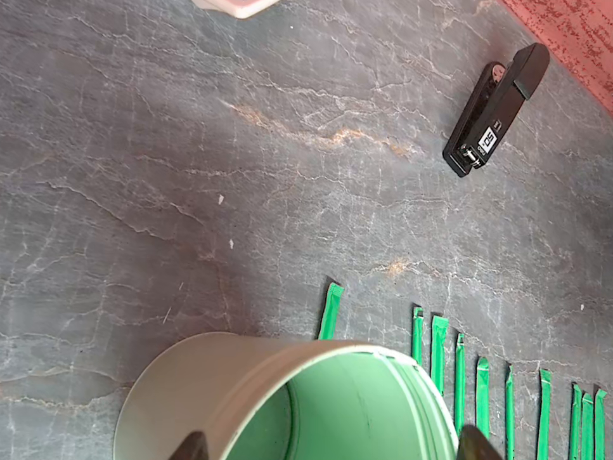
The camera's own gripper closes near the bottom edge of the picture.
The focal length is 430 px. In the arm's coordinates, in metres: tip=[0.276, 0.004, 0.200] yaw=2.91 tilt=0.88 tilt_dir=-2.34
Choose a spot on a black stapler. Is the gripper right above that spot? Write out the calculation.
Black stapler: pixel (508, 87)
Where the gripper would land: (163, 375)
Gap right in the picture ≈ 0.284 m
Gap up in the picture ≈ 0.232 m
Picture right, in the arm's axes = (cos(yaw), sin(yaw)) = (cos(2.91), sin(2.91)) = (-0.973, 0.230)
Picture up, in the arm's axes = (-sin(yaw), cos(yaw)) = (-0.230, -0.973)
Move = gap right × picture right + gap up × picture up = 0.284 × (-0.973, 0.230) + 0.232 × (-0.230, -0.973) = (-0.330, -0.160) m
New position = tip + move = (0.276, 0.004) + (-0.330, -0.160) = (-0.054, -0.156) m
Length of the move = √((-0.330)² + (-0.160)²) = 0.367 m
Lined up (within 0.02 m)? 0.367 ≥ 0.02, so no
